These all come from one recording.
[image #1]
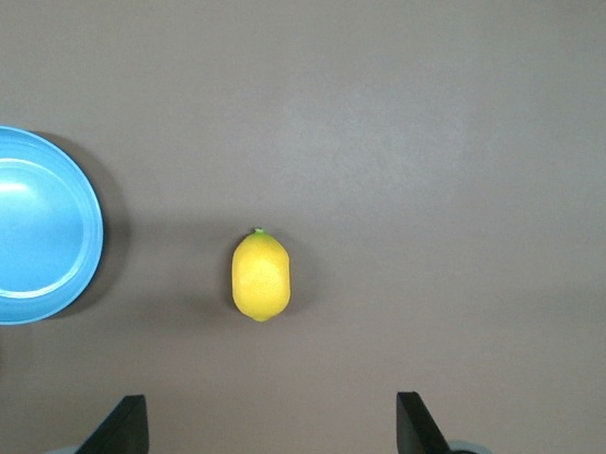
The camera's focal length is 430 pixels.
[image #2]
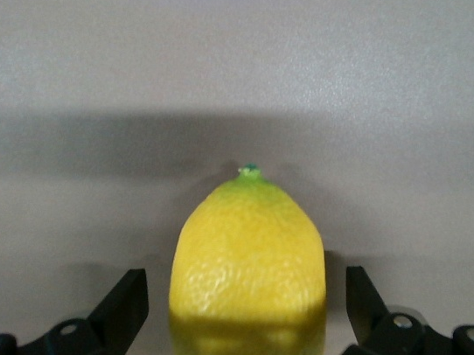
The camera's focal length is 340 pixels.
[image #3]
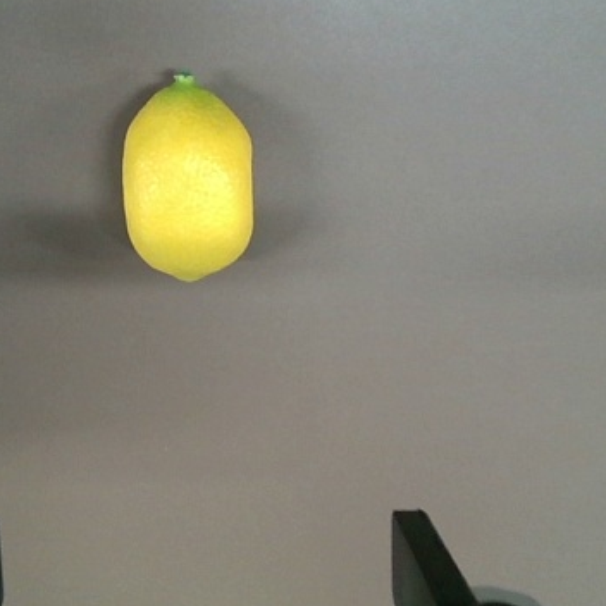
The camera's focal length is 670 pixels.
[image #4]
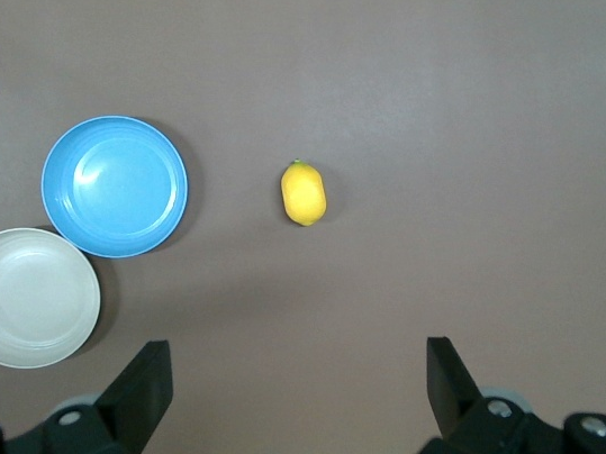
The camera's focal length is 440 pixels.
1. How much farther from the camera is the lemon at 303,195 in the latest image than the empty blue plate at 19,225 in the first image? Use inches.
6.1 inches.
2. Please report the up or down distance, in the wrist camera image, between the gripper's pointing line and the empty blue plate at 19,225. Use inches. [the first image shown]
Up 1.9 inches.
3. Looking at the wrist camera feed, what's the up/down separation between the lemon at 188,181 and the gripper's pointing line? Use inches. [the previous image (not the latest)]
Up 3.4 inches.
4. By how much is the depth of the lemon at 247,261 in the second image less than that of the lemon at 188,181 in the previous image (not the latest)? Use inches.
6.7 inches.
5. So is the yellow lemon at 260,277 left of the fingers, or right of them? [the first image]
Left.
